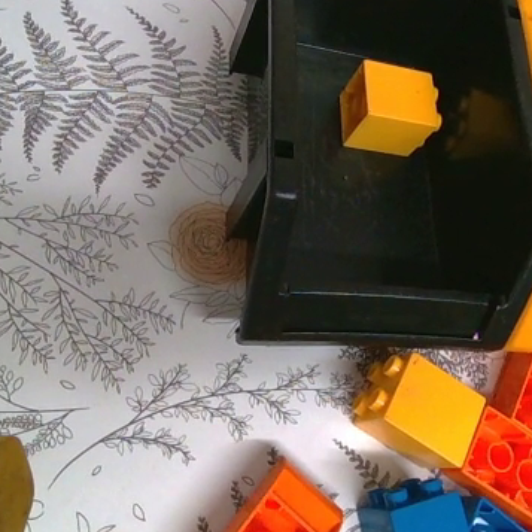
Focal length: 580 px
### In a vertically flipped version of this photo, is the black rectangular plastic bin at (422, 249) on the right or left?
right

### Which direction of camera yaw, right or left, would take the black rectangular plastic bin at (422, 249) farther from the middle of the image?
left

